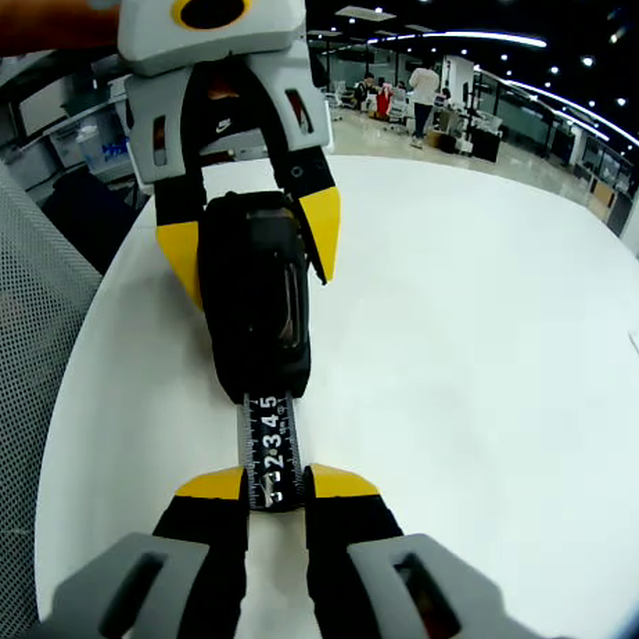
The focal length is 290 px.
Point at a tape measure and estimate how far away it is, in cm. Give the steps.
Position in the image: (272, 465)
Endpoints: (246, 454), (299, 450)
Size in the image = sqrt((299 - 246)**2 + (454 - 450)**2) = 53 px
Actual size ~ 2.2 cm
Depth = focal length * actual size / size in the image = 290 * 2.2 / 53 = 12.0 cm
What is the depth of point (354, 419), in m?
0.142
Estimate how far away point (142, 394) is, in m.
0.157
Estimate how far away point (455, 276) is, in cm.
21.3
